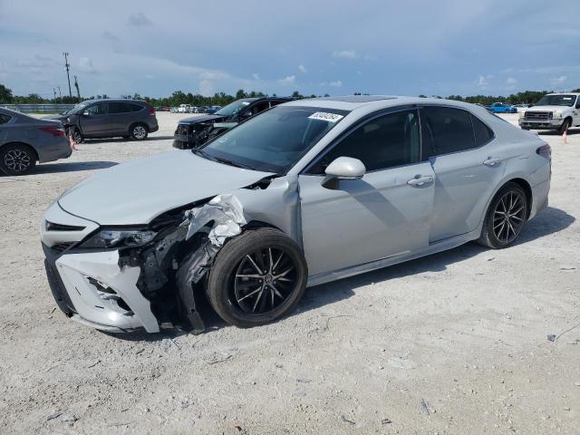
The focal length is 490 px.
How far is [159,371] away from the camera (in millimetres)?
3104

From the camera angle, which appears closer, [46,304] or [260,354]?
[260,354]

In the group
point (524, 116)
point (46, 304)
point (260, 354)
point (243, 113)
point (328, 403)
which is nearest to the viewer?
point (328, 403)

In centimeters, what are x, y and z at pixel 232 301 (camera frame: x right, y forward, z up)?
(-41, 347, -59)

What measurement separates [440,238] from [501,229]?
37.6 inches

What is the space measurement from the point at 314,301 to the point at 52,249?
2018mm

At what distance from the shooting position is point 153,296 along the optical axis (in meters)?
3.36

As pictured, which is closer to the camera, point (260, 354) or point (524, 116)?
point (260, 354)

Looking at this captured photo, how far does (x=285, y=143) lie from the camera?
13.6 ft

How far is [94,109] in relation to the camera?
17.3m

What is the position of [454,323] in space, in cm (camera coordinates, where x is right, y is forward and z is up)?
(125, 372, -80)

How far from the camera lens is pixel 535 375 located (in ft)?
10.0

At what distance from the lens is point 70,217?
11.2 ft

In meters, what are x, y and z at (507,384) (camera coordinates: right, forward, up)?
(1.31, 2.96, -1.01)

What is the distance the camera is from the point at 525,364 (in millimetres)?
3178

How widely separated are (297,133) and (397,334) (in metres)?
1.83

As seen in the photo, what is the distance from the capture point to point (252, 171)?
383 centimetres

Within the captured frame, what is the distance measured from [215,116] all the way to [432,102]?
1037 cm

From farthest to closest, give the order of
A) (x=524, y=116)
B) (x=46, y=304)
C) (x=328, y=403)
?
(x=524, y=116)
(x=46, y=304)
(x=328, y=403)

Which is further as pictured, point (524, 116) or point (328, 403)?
point (524, 116)

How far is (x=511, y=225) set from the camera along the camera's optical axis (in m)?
5.26

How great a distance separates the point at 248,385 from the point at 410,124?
270 centimetres

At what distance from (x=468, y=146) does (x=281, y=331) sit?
2.65m
